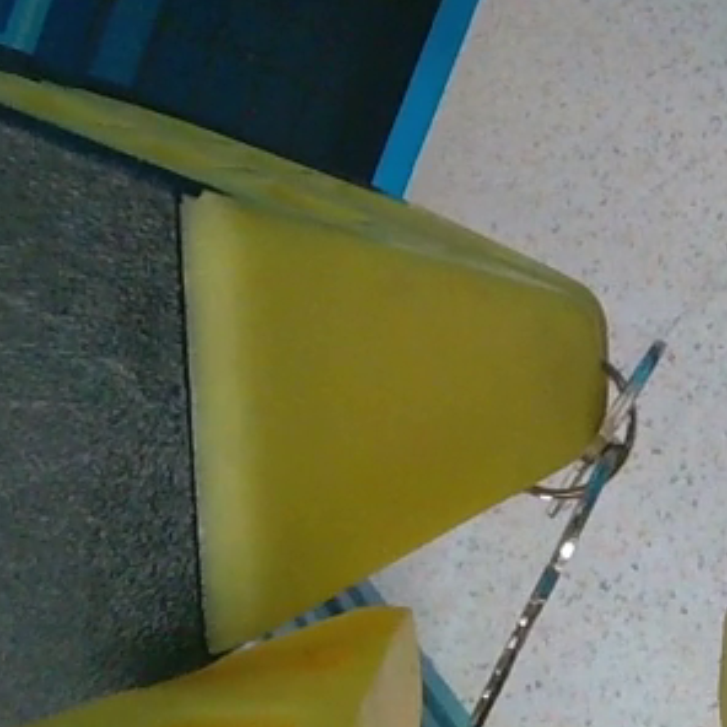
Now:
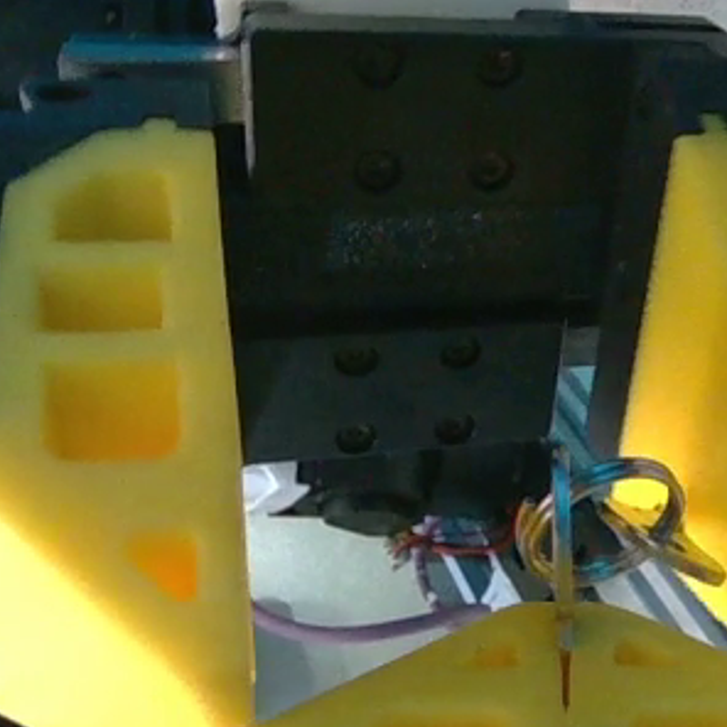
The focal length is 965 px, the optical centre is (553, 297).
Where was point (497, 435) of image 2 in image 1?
moved
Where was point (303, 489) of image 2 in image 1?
out of view
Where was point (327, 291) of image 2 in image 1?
out of view
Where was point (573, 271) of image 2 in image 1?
out of view
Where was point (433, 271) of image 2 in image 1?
out of view
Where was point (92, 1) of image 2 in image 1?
out of view
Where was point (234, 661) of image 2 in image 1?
moved
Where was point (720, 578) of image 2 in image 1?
moved
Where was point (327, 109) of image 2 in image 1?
out of view
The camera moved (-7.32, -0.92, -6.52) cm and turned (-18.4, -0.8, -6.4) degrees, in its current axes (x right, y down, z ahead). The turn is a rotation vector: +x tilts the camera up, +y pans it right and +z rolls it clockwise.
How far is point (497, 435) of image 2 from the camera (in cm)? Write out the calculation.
Match in image 1: it moved, so can't triangulate
Depth by eye ~ 15.8 cm
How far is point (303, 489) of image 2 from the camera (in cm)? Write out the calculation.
Match in image 1: out of view, so can't triangulate
Depth by eye ~ 44.2 cm
